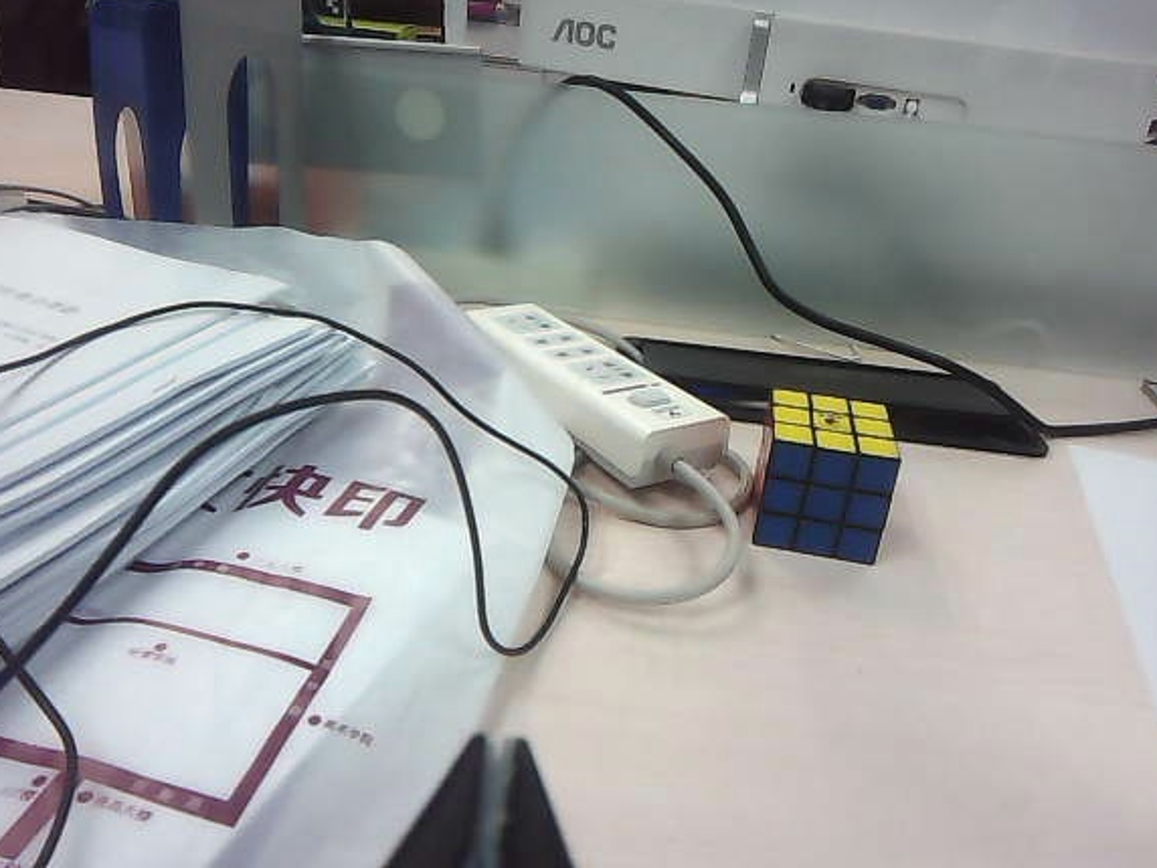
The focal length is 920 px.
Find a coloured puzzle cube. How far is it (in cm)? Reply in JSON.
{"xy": [834, 454], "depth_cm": 41.2}
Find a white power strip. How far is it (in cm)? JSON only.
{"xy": [632, 421], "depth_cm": 45.0}
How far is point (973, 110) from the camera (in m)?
0.743
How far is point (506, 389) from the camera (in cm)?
44.6
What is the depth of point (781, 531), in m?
0.432
